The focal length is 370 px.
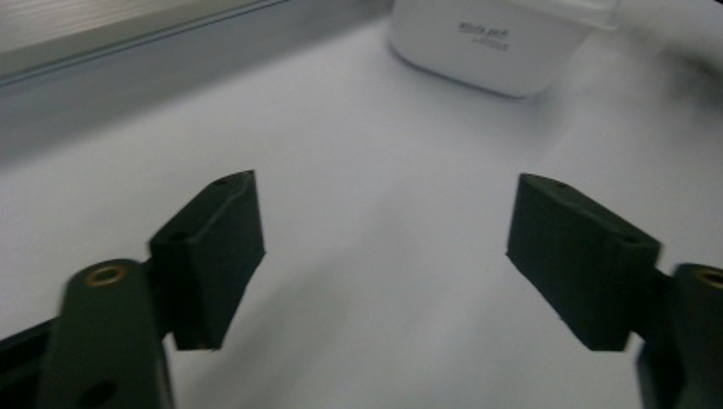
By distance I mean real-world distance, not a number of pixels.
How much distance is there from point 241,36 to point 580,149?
0.684ft

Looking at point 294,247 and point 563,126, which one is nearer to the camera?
point 294,247

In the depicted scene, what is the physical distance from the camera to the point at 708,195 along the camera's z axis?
0.722ft

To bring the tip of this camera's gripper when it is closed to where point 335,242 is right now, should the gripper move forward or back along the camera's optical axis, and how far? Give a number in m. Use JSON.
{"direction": "forward", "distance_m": 0.040}

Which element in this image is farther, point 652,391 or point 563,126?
point 563,126

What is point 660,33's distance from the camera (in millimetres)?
326

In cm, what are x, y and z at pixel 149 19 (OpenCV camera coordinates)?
(-10.7, -9.3, 18.4)

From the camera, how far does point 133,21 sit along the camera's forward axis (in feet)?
0.589

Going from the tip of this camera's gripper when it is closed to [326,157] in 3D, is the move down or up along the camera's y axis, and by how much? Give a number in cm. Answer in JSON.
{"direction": "up", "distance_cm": 2.4}

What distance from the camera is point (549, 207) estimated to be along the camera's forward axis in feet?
0.294

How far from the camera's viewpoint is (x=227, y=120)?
0.176m

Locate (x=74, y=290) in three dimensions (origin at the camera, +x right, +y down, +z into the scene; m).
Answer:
(-0.051, 0.015, 0.065)

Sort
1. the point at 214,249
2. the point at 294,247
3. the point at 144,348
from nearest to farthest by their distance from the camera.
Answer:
the point at 144,348 → the point at 214,249 → the point at 294,247

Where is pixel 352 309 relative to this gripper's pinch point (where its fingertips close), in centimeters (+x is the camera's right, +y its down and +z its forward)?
(-1.3, 3.7, 2.6)

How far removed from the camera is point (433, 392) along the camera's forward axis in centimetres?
12.7

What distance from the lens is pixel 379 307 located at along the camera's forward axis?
140 mm

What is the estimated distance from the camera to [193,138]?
0.544 ft

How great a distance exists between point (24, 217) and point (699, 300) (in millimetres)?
193

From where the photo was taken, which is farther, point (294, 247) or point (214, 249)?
point (294, 247)

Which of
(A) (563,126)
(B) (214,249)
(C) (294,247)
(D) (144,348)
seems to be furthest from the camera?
(A) (563,126)

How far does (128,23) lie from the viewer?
178 millimetres

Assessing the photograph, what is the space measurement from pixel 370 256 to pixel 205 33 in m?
0.159

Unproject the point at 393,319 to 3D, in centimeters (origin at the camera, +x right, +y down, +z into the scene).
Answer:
(1.2, 4.3, 13.9)

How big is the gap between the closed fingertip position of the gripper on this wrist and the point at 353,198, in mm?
56

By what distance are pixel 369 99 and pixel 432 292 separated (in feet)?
0.365

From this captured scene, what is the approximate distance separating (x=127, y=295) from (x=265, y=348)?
69mm

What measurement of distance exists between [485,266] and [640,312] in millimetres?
85
